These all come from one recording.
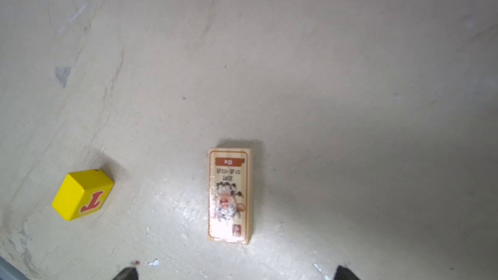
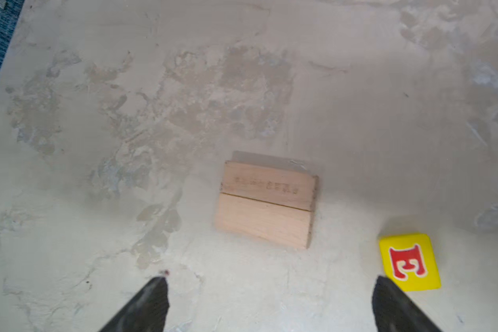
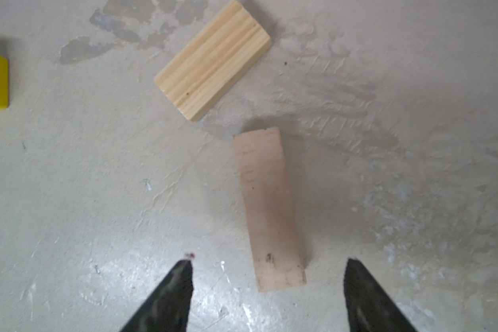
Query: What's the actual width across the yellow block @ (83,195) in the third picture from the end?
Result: Approximately 0.033 m
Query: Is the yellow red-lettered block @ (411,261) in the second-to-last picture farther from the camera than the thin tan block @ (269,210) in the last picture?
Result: Yes
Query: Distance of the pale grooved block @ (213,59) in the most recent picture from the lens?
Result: Approximately 0.141 m
